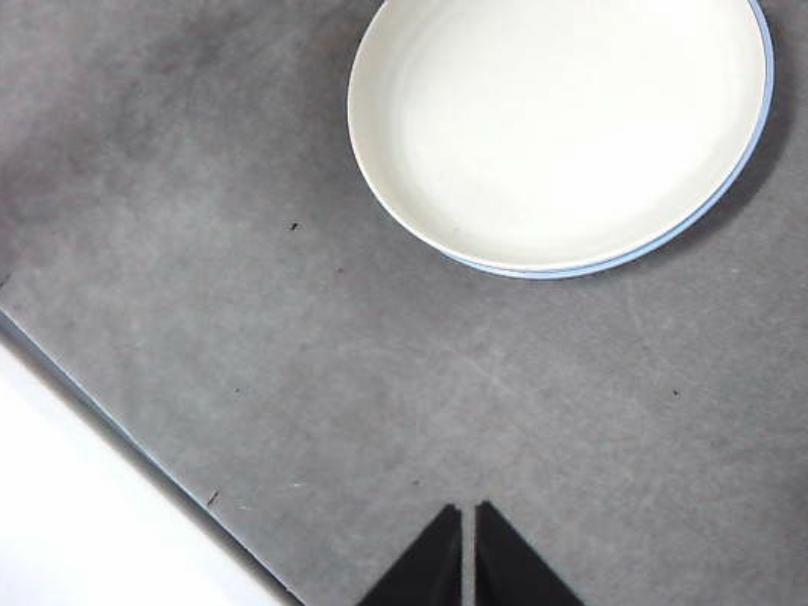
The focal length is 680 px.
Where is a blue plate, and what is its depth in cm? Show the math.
Pixel: (763, 105)
Endpoints: (350, 139), (758, 139)
Apparent span = 758 - 350 = 408 px
True span ≈ 19.6 cm
Depth = focal length * true span / apparent span = 680 * 19.6 / 408 = 32.7 cm
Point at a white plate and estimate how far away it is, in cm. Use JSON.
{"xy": [559, 122], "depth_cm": 35.8}
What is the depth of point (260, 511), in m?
0.357
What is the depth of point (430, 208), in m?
0.355
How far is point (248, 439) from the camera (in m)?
0.370
